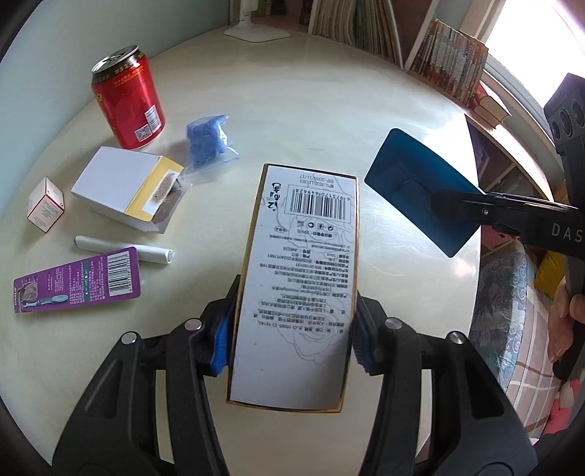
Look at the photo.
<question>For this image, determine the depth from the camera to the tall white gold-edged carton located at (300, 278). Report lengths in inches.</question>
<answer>3.4 inches.</answer>
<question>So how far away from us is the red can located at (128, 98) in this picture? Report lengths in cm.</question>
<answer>14.4 centimetres.</answer>
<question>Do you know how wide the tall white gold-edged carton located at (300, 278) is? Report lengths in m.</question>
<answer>0.047 metres.</answer>
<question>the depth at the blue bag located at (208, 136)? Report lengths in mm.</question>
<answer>192 millimetres.</answer>
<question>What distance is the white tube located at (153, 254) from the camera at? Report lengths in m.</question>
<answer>0.152 metres.</answer>
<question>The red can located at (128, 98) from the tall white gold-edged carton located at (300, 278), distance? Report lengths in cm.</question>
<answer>22.3 centimetres.</answer>
